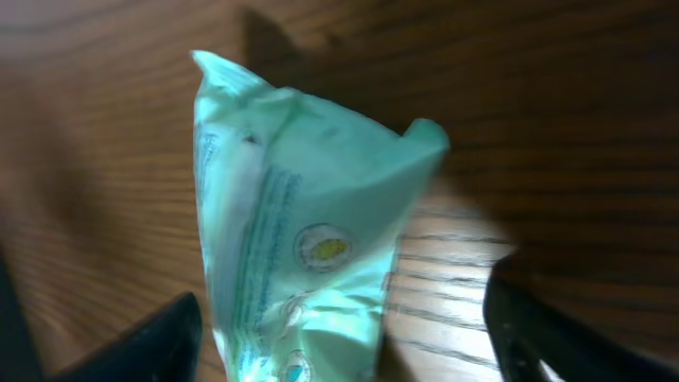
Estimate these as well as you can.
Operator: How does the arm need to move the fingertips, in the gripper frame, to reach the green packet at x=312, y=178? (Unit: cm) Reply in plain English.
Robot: The move that takes the tool tip to the green packet at x=312, y=178, in its own frame, is 0.6 cm left, 3.9 cm up and 0.4 cm forward.
